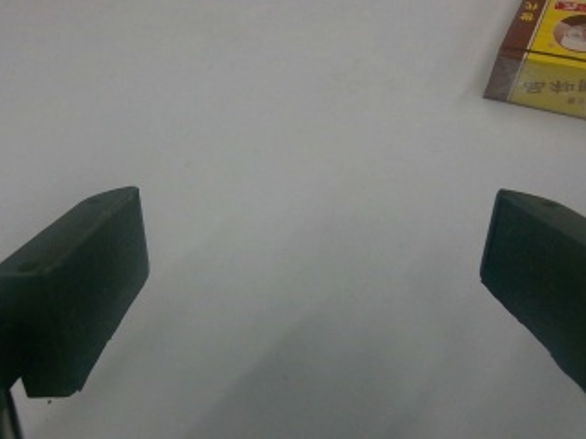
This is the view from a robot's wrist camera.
**How far is the box @ column 579, row 61 from where the picture was taken?**
Close to 6.6 in.

**The spot at pixel column 434, row 286 vs the spot at pixel column 526, row 161: is the first one farther from the camera?**
No

**How far from the camera would you say the spot at pixel column 61, row 372 is?**
The depth is 2.6 in.

**Guess how far the spot at pixel column 383, row 214 is from the lens.**
That's 6.3 in.

**For this image, determine the depth of the spot at pixel column 583, row 174.**
That's 6.4 in.

**Determine the distance from the spot at pixel column 515, row 46 to the box @ column 579, row 61.**
Somewhere around 1.0 in.

**Which of these two is further from the camera: the spot at pixel column 515, row 46, the spot at pixel column 455, row 322?**
The spot at pixel column 515, row 46, by depth.

**Please determine how far apart the spot at pixel column 526, row 161 and the spot at pixel column 61, row 372 are.**
About 7.1 in apart.

